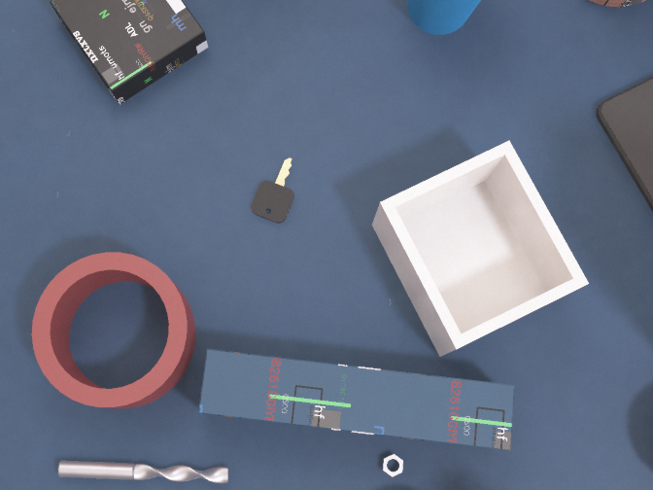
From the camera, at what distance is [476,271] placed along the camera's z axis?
24.60 inches

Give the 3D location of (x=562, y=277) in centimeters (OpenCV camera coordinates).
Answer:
(15.1, 2.1, 58.0)

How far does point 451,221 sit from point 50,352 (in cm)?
28.5

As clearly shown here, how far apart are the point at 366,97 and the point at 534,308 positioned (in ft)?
0.656

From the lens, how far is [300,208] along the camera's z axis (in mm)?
633

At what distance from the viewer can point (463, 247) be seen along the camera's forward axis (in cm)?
62.8

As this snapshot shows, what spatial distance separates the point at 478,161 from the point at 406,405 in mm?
161

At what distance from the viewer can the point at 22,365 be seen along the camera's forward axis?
0.606 m

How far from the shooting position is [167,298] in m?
0.570

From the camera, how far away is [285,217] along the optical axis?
2.062 ft

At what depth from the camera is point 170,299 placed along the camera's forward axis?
1.869ft

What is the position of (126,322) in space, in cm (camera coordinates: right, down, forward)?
(-13.8, 5.3, 61.4)

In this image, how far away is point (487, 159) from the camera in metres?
0.575

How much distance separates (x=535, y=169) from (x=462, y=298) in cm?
10.9

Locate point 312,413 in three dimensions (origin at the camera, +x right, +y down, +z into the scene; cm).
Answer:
(-0.9, 10.6, 55.9)

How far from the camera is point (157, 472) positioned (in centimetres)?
58.5
